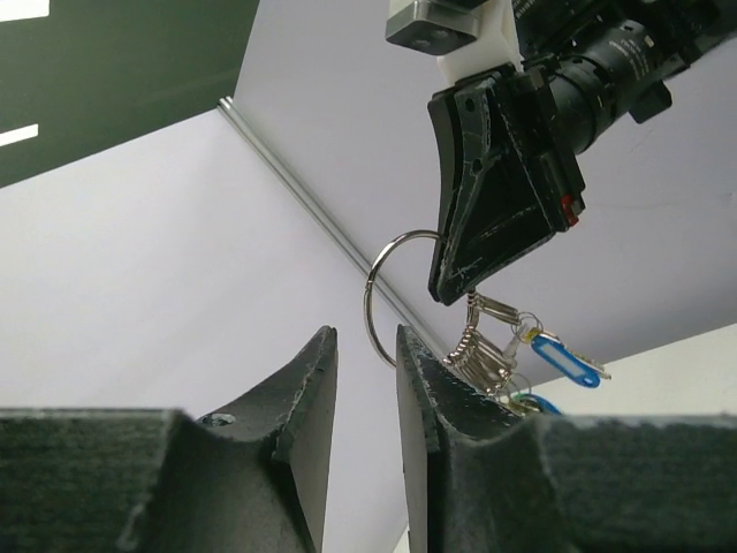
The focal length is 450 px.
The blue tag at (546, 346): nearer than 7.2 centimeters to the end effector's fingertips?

No.

